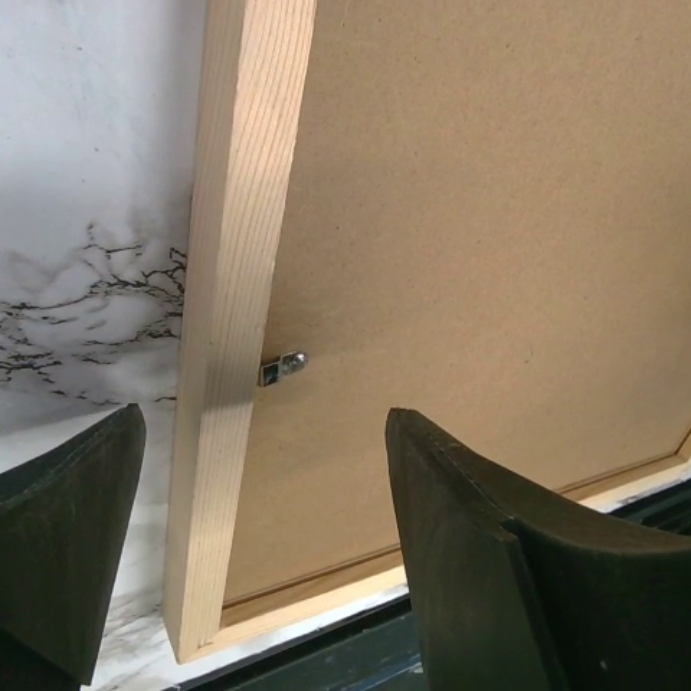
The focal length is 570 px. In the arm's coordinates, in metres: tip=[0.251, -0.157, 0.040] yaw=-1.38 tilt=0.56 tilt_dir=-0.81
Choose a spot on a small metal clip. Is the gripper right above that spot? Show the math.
Small metal clip: pixel (291, 363)
Where the gripper would land: (256, 406)
Offset right in the image ≈ 0.018 m
Offset up in the image ≈ 0.002 m
Image right, in the arm's axes = (cos(yaw), sin(yaw)) = (cos(-1.38), sin(-1.38)) = (0.190, -0.982)
Image up, in the arm's axes = (-sin(yaw), cos(yaw)) = (0.982, 0.190)
Move = offset right · image right + offset up · image up = 0.018 · (0.190, -0.982) + 0.002 · (0.982, 0.190) = (0.005, -0.017) m
New position = tip + move = (0.251, -0.157) + (0.005, -0.017) = (0.256, -0.174) m
Length of the move = √(0.005² + (-0.017)²) = 0.018 m
Lined up (within 0.02 m)? 0.018 < 0.02, so yes
